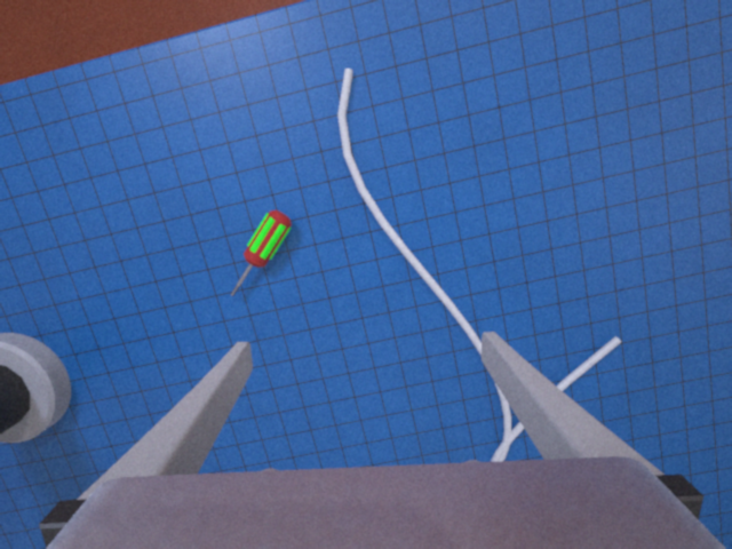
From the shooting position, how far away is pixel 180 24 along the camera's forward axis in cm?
104.3

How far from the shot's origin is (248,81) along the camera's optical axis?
0.284 metres

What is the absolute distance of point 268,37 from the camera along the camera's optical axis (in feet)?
0.912

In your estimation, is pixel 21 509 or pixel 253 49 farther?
pixel 21 509

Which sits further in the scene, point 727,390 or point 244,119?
point 727,390

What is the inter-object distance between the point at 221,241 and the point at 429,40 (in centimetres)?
21.0

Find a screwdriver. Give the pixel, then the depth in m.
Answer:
(265,241), 0.288 m

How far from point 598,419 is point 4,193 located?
1.658 feet

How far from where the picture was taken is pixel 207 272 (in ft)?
1.028

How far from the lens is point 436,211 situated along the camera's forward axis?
0.981ft

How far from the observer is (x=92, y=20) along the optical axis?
1046mm

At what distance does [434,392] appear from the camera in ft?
1.080

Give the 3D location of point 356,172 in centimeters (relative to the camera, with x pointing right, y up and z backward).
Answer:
(-0.7, 7.5, -29.0)

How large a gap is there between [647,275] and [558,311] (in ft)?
0.234

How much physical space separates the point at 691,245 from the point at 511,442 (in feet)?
0.675

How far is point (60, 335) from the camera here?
0.327 metres

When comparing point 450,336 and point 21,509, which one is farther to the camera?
point 21,509

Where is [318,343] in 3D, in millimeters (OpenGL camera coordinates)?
(-39, -56, -323)
